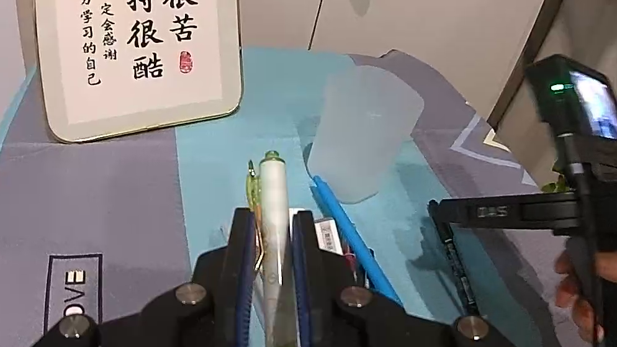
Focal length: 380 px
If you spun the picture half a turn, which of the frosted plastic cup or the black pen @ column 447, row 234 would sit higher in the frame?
The black pen
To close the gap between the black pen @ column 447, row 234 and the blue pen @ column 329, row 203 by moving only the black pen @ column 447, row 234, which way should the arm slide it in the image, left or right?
Left
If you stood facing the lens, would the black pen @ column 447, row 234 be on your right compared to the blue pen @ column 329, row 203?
No
